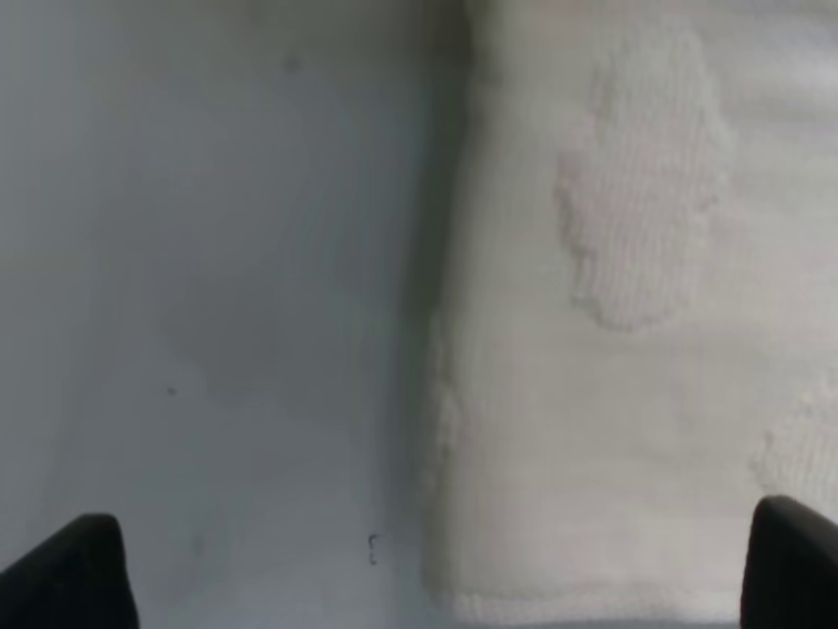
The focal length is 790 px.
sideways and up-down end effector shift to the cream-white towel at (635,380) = right 38 millimeters and up 4 millimeters
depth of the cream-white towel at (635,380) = 154 millimeters
